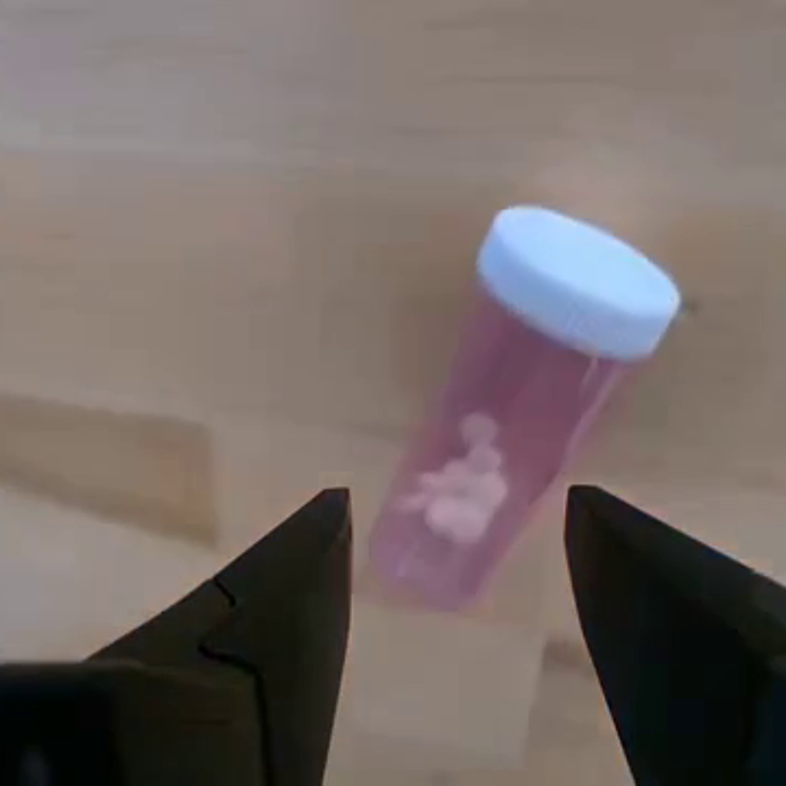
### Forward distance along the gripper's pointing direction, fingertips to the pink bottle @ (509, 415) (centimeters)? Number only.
1.1

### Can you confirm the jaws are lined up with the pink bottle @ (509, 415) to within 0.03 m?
Yes

